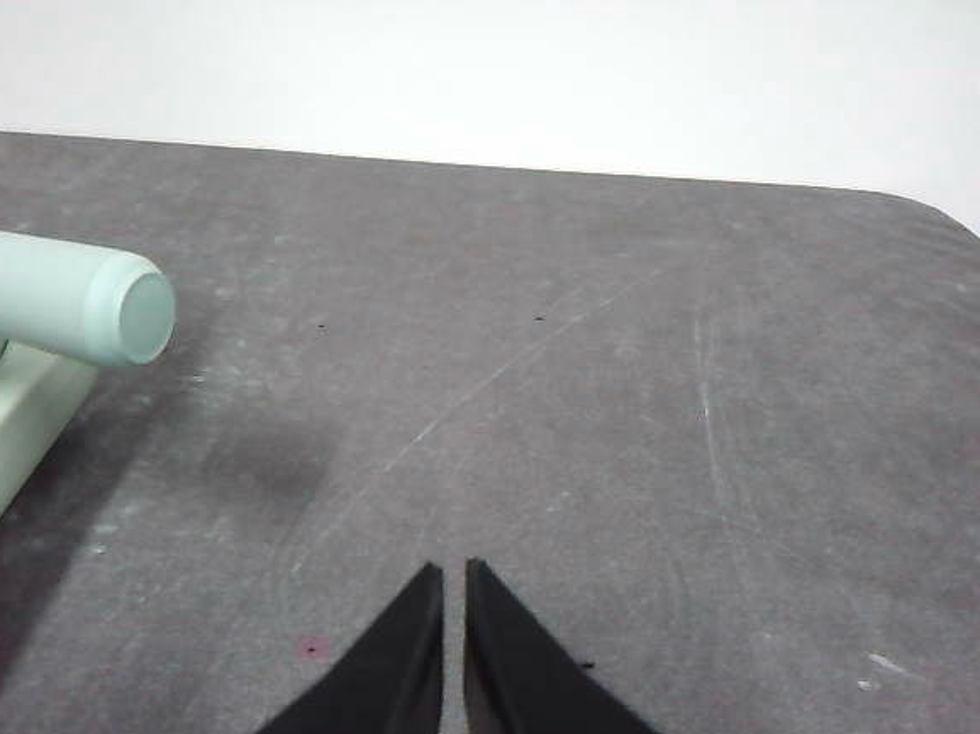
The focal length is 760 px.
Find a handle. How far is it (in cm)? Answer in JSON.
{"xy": [92, 304], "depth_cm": 19.1}
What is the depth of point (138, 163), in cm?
62.3
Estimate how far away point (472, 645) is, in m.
0.103
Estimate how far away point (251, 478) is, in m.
0.314
